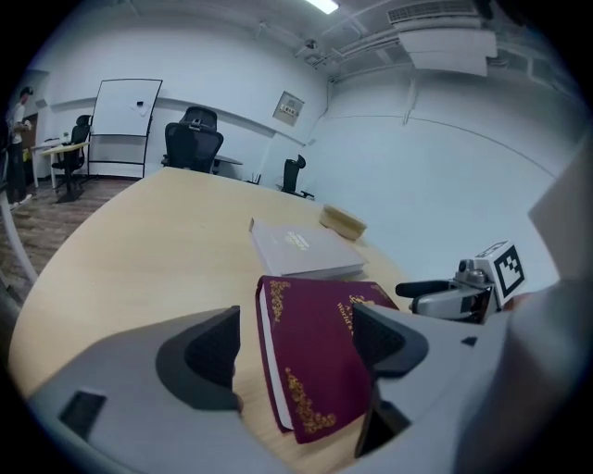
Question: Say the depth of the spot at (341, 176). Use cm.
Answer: 190.5 centimeters

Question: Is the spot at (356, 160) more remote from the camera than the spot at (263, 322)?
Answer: yes

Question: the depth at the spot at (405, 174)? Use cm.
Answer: 119.7 centimeters

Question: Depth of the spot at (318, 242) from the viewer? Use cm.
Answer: 32.1 centimeters

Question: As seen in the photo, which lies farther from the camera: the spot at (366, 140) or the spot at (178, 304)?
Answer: the spot at (366, 140)

